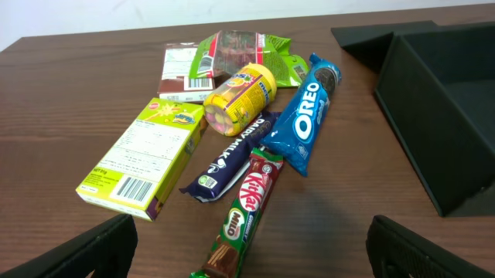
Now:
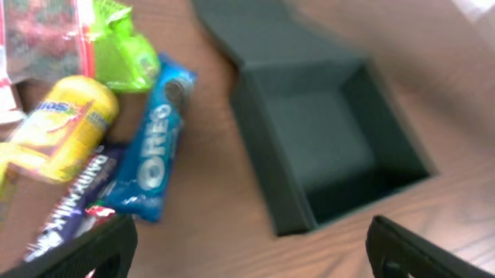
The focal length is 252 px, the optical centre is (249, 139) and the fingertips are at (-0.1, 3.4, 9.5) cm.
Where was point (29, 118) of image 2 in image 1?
[221, 85]
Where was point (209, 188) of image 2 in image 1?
[354, 160]
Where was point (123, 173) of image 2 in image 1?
[279, 122]
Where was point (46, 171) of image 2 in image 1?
[225, 111]
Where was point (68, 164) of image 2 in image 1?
[239, 111]
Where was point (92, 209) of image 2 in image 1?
[252, 155]
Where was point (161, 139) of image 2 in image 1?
[310, 105]
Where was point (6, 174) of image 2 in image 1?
[200, 123]
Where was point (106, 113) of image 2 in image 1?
[268, 88]
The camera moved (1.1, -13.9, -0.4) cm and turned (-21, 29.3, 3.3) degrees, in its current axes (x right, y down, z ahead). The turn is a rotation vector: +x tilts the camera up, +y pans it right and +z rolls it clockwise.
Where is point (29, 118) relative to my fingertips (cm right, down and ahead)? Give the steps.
In image 1: (221, 85)
Lens distortion: small
Corrected for the turn = (221, 85) rotated by (21, -29.3, -3.3) degrees = (35, -51)
Shift in y = -51 - 118 = -169 px
Pixels from centre = -51 - 139 = -190 px
Depth = (focal length * move down - pixels from centre * move ahead) / shift = (252 * (-13.9) - (-190) * (-0.4)) / (-169) = (-3502.8 - 76) / (-169) = -3578.8 / (-169) = 21.2 cm
Right of the camera: about -18.9 cm
Down from the camera: about -1.8 cm
From the fingertips = (right, down, depth) - fingertips = (-18.9, -1.8, 21.2) - (-0.1, 3.4, 9.5) = (-18.8, -5.2, 11.7) cm
Would closing now pinch that exact spot? no
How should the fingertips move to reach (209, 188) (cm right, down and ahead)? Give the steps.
In image 1: (354, 160)
Lens distortion: small
Corrected for the turn = (354, 160) rotated by (21, -29.3, -3.3) degrees = (218, 63)
Shift in y = 63 - 188 = -125 px
Pixels from centre = 63 - 139 = -76 px
Depth = (focal length * move down - pixels from centre * move ahead) / shift = (252 * (-13.9) - (-76) * (-0.4)) / (-125) = (-3502.8 - 30.4) / (-125) = -3533.2 / (-125) = 28.3 cm
Right of the camera = (x - centre x) * depth / focal length = (209 - 249) * 28.3 / 252 = -4.5 cm
Down from the camera = (y - centre y) * depth / focal length = (188 - 139) * 28.3 / 252 = 5.5 cm
From the fingertips = (right, down, depth) - fingertips = (-4.5, 5.5, 28.3) - (-0.1, 3.4, 9.5) = (-4.4, 2.1, 18.8) cm
Would closing now pinch that exact spot? no
